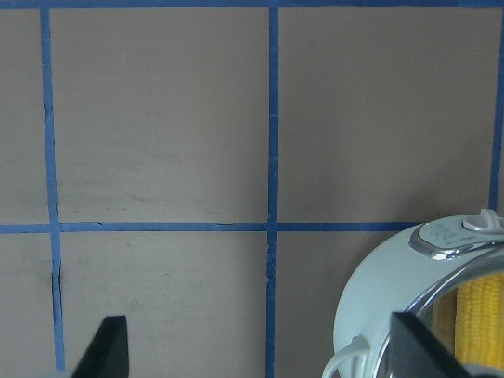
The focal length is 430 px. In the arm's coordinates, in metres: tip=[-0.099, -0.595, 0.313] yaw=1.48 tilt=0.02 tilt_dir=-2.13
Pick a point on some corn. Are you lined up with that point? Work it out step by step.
Corn: at (485, 300)
Spot straight below the gripper: (238, 195)
Offset right in the image ≈ 0.219 m
Offset up in the image ≈ -0.082 m
Image right, in the arm's axes = (cos(yaw), sin(yaw)) = (cos(1.48), sin(1.48)) = (0.091, 0.996)
Image up, in the arm's axes = (-sin(yaw), cos(yaw)) = (-0.996, 0.091)
Move = offset right × image right + offset up × image up = 0.219 × (0.091, 0.996) + (-0.082) × (-0.996, 0.091) = (0.102, 0.211) m
New position = tip + move = (-0.099, -0.595) + (0.102, 0.211) = (0.003, -0.384) m
Length of the move = √(0.102² + 0.211²) = 0.234 m
Lined up (within 0.02 m)? 0.234 ≥ 0.02, so no
